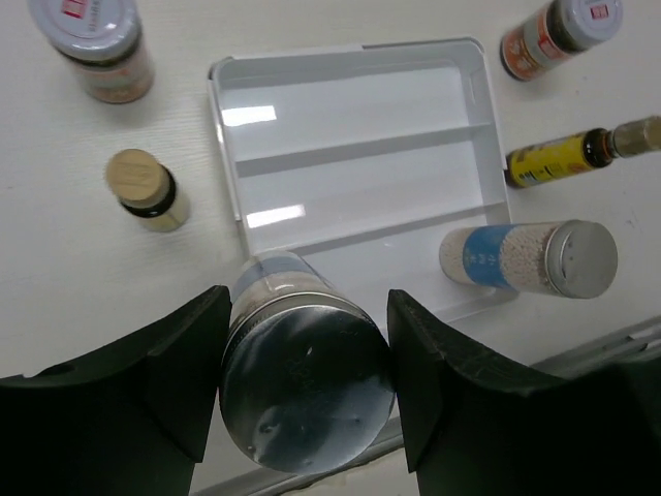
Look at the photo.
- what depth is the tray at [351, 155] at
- 395 mm
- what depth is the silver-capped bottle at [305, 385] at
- 118 mm
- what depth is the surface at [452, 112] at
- 431 mm
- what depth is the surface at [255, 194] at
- 370 mm
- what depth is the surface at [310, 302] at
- 122 mm
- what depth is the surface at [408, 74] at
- 414 mm
